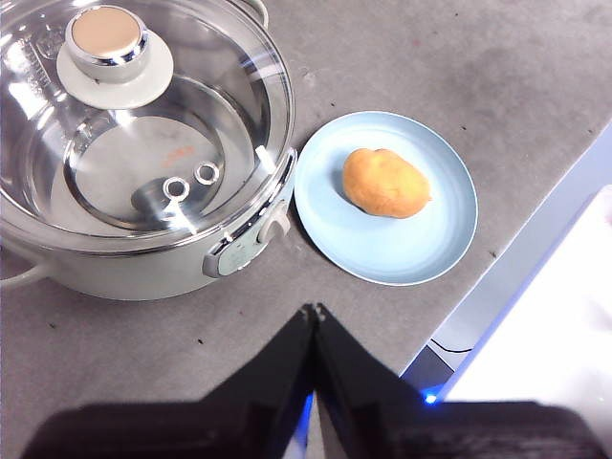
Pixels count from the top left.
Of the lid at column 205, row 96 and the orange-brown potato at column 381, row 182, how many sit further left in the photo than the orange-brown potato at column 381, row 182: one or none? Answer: One
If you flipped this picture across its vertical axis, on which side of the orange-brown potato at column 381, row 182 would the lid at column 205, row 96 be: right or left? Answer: Right
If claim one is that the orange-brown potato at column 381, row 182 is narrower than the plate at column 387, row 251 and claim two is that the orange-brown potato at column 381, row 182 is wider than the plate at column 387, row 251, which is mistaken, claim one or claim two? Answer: Claim two
